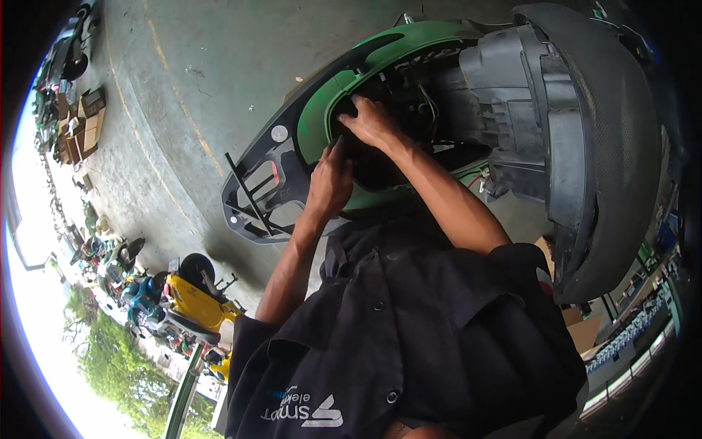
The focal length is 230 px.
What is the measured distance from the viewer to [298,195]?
1.427 ft

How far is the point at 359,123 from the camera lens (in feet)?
1.192

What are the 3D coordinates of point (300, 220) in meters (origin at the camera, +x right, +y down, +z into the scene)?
(-0.084, 0.005, 0.360)

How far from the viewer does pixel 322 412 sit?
149mm

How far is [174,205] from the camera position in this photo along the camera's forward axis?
5.866 ft

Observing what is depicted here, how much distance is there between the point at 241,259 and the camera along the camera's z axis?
1.959 metres

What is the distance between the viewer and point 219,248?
2.069m

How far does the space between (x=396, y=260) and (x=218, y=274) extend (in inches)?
111.25

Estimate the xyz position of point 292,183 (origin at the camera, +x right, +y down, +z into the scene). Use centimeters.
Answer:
(-11.6, -6.5, 42.3)

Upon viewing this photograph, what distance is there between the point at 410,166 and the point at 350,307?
8.74 inches

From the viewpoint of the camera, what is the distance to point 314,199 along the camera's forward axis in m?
0.356

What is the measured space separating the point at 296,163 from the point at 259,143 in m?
0.083

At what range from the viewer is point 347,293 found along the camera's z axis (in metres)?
0.260

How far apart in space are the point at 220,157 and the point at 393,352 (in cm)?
164.1

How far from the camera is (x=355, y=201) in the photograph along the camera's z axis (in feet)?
1.750

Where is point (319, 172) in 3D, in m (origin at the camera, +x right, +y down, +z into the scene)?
(-0.054, -0.073, 0.363)
